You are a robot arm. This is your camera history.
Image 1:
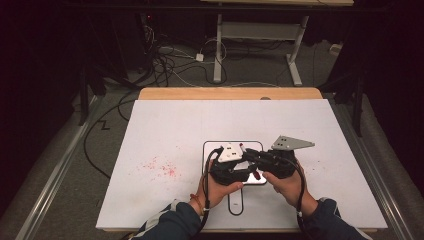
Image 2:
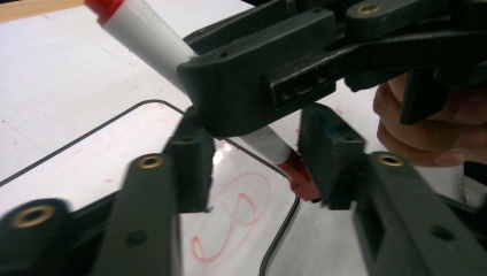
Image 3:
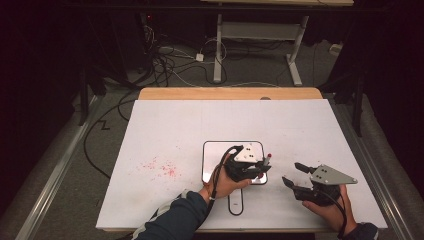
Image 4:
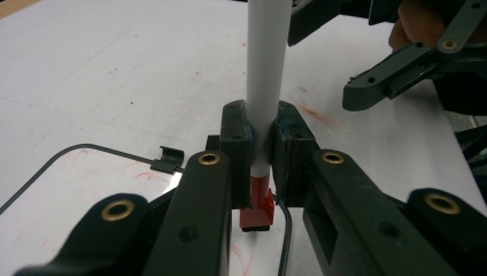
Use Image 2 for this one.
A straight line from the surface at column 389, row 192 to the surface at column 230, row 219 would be 8 in long.
